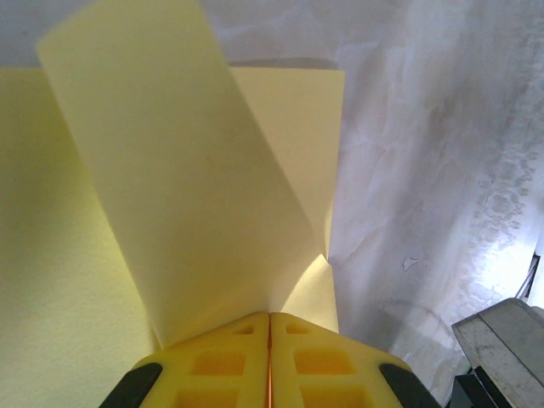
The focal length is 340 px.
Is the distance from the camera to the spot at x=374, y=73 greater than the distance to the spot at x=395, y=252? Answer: no
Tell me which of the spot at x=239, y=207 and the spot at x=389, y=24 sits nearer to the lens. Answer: the spot at x=239, y=207
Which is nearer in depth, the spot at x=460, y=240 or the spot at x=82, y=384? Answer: the spot at x=82, y=384
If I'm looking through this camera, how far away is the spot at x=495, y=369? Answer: 0.094 meters
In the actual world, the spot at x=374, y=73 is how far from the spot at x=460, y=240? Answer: 0.154 meters
